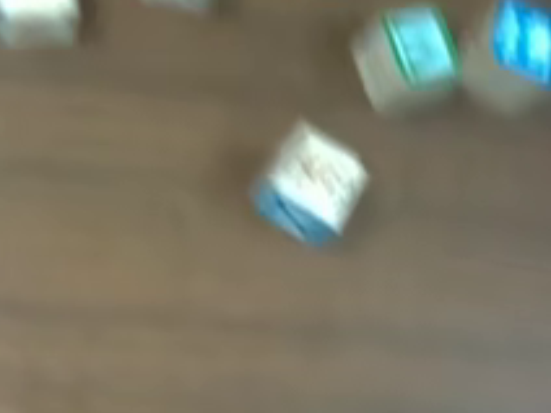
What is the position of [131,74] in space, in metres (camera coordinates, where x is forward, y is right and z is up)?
(0.365, -0.063, 0.058)

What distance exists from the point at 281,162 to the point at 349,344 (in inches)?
3.20

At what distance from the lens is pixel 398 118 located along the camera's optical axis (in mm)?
398

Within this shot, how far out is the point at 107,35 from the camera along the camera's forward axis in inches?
14.42

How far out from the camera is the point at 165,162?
35.9 cm

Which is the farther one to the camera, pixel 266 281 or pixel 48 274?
pixel 266 281

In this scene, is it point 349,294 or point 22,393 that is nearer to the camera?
point 22,393

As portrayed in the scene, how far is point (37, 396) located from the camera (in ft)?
1.04

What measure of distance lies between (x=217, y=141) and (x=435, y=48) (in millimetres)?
100

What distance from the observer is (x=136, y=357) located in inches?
13.16

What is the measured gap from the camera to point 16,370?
318 mm

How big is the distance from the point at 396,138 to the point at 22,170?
0.17 meters

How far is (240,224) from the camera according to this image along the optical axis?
1.188 ft

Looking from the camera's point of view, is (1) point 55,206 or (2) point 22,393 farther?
(1) point 55,206

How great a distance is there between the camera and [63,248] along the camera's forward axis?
0.34 m

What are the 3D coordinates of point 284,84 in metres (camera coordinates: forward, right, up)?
(0.385, 0.002, 0.054)

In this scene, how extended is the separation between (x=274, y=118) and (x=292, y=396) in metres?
0.12

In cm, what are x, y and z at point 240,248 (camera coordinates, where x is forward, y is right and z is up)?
(35.9, -1.6, -1.8)

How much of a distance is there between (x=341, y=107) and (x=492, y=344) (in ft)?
0.40

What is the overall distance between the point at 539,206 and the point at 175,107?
17.0 cm

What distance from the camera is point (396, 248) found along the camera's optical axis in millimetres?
381

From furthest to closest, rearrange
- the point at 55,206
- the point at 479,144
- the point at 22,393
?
1. the point at 479,144
2. the point at 55,206
3. the point at 22,393

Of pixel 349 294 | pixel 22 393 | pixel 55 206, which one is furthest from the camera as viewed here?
pixel 349 294
